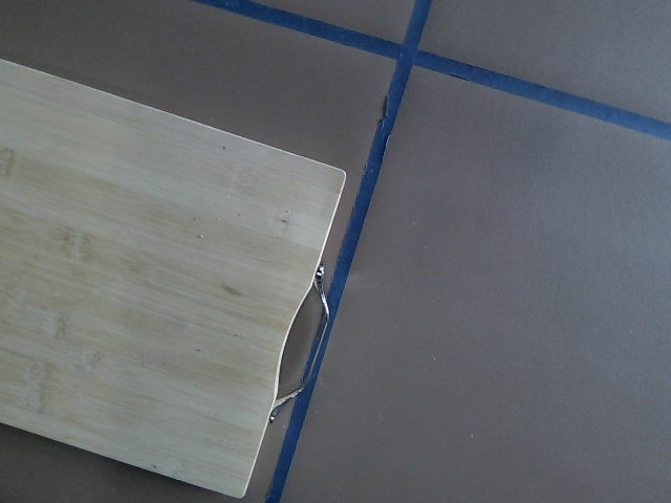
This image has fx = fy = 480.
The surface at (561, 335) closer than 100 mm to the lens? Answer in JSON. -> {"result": false}
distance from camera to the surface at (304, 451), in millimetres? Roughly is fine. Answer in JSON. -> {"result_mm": 349}
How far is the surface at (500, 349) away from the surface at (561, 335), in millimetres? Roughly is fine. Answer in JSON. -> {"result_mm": 43}
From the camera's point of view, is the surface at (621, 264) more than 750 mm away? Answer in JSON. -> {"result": false}
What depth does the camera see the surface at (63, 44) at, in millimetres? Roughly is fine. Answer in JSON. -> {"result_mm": 322}
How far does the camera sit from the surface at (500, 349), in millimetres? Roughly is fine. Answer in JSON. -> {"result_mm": 342}
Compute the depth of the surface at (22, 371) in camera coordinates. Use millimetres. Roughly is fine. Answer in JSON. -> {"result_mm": 331}
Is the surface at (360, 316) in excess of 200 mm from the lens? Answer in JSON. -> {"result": true}
